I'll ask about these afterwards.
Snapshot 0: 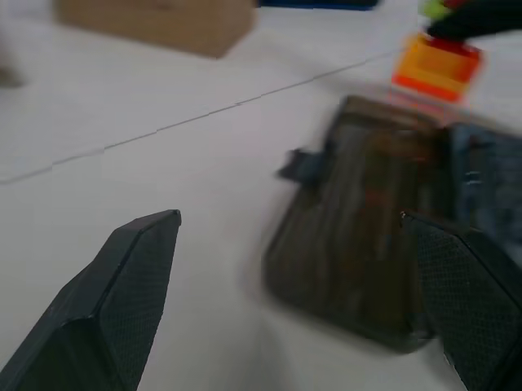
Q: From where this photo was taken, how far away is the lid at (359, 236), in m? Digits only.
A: 0.177
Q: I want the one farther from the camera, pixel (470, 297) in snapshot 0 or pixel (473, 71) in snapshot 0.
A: pixel (473, 71) in snapshot 0
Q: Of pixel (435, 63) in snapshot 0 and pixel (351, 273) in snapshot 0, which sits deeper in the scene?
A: pixel (435, 63) in snapshot 0
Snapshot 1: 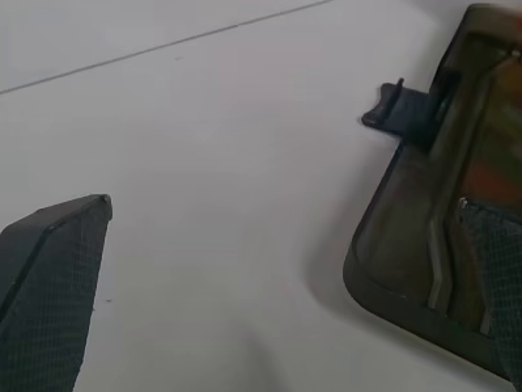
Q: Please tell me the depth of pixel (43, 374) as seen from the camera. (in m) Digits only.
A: 0.069
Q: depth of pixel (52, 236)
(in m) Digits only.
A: 0.074
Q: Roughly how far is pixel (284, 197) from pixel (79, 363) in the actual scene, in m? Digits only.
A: 0.115
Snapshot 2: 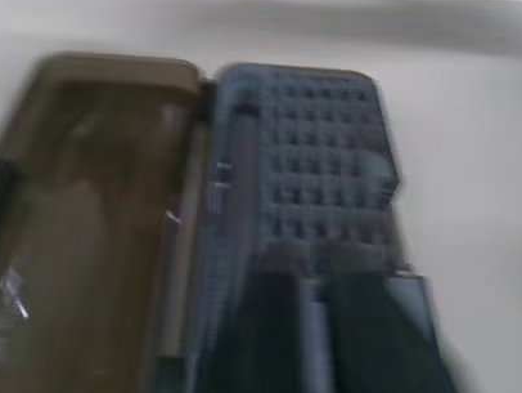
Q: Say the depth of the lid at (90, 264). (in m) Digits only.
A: 0.177
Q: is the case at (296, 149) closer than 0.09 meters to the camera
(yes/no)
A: no
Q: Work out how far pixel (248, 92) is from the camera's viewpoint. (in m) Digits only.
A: 0.235
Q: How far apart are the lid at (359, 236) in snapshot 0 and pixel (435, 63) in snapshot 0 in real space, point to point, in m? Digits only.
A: 0.170
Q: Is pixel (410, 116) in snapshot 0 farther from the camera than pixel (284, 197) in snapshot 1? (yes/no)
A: yes
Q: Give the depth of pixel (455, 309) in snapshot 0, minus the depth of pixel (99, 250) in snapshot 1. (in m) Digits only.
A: -0.022
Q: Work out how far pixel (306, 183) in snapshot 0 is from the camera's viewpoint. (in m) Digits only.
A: 0.204
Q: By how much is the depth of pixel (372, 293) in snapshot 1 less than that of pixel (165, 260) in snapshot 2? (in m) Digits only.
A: 0.024
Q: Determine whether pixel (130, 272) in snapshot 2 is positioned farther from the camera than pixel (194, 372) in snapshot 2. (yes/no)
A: yes
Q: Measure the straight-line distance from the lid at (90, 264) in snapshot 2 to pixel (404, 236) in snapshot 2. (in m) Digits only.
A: 0.122
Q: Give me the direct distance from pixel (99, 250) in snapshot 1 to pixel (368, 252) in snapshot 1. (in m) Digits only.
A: 0.094
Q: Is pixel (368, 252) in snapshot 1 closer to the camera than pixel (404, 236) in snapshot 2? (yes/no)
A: yes
